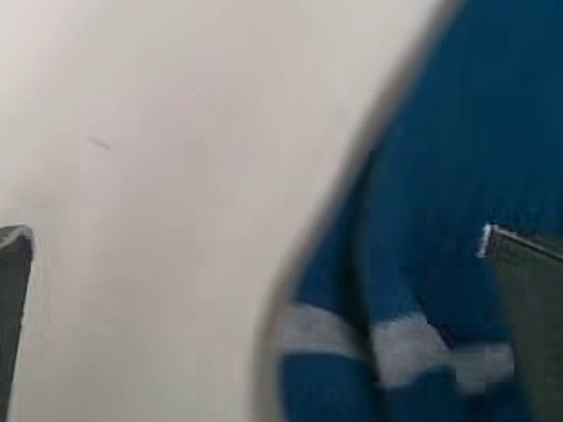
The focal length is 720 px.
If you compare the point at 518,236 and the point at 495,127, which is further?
the point at 495,127

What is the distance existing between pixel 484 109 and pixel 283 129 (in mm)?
41

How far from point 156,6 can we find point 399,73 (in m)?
0.056

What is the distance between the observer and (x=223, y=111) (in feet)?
0.479

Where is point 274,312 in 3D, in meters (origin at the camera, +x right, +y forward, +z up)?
(-0.002, 0.130, -0.018)

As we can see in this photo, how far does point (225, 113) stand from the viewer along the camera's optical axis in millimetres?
146

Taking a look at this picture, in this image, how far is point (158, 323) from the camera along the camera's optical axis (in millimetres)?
122

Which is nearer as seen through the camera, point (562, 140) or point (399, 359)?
point (399, 359)

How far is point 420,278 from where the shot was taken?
12.8 cm

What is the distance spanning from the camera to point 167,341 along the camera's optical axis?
0.398ft

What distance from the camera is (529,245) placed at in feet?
0.303

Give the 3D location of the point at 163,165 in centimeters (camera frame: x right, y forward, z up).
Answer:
(-2.3, 13.7, 0.9)

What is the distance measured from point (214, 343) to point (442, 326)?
3.9cm

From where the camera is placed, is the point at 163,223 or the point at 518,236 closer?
the point at 518,236

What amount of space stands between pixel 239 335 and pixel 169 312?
0.013 metres

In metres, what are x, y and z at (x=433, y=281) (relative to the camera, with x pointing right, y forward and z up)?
(0.026, 0.129, -0.012)

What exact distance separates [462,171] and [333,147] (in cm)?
2.6

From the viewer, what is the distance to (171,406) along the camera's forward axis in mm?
117

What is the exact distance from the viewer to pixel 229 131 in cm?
14.4

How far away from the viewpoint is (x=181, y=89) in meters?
0.145
